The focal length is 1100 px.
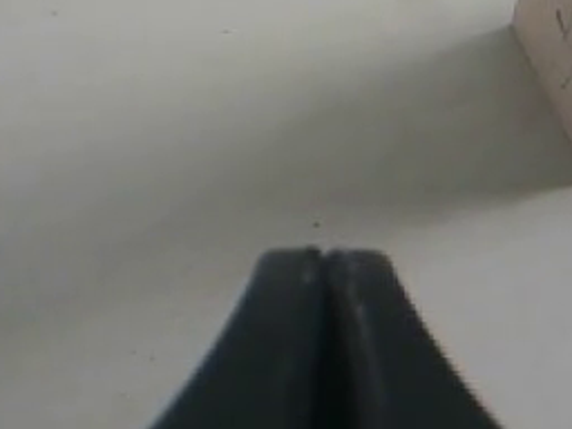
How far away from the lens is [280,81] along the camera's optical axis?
0.464 metres

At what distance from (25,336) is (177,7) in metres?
0.154

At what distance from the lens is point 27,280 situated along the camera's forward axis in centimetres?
43.5

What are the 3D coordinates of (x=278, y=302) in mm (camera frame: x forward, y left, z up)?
(104, 1, -8)

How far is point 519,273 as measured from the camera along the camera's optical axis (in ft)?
1.390

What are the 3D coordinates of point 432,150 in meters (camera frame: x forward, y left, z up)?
(0.447, -0.060, 0.026)

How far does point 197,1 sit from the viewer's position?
484 mm

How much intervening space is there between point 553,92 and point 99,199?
0.618ft

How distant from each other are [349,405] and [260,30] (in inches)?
15.52

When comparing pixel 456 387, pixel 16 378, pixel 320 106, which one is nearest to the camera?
pixel 456 387

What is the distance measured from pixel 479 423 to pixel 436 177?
36.0 cm

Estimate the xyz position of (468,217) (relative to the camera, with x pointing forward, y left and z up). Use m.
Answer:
(0.434, -0.071, -0.001)

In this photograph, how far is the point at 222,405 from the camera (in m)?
0.088

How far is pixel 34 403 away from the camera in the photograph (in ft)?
1.365

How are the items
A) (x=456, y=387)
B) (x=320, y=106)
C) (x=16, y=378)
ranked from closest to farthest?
(x=456, y=387) → (x=16, y=378) → (x=320, y=106)

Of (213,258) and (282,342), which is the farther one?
(213,258)

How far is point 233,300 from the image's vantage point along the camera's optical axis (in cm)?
42.7

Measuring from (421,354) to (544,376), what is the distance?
1.068ft

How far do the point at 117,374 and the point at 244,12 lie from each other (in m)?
0.164

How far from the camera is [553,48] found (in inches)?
16.86

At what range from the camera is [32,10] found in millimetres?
486

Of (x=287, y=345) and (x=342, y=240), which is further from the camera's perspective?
(x=342, y=240)

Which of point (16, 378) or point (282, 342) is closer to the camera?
point (282, 342)
